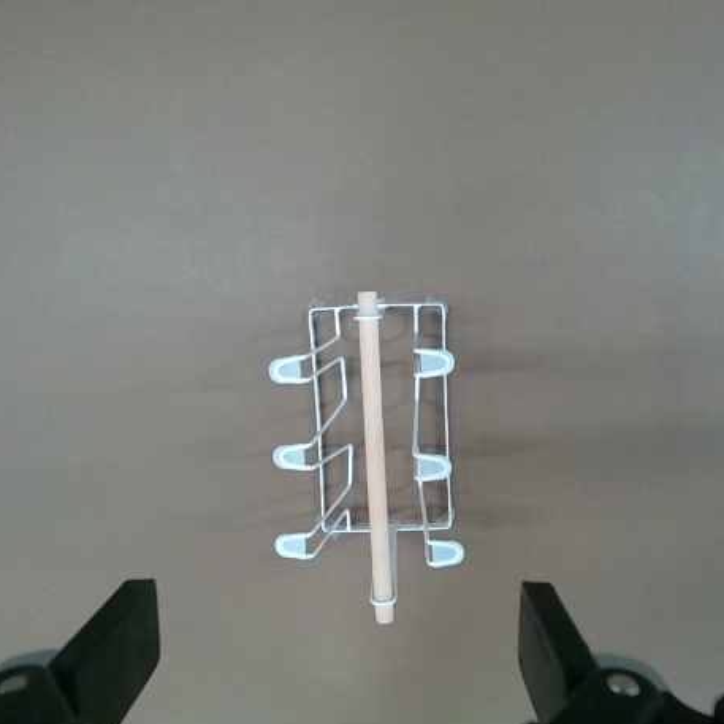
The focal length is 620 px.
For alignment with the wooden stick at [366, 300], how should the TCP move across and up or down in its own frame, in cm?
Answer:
0.3 centimetres right, 9.9 centimetres up.
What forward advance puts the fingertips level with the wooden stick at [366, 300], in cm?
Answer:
27.1 centimetres.
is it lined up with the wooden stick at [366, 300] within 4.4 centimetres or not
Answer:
No.
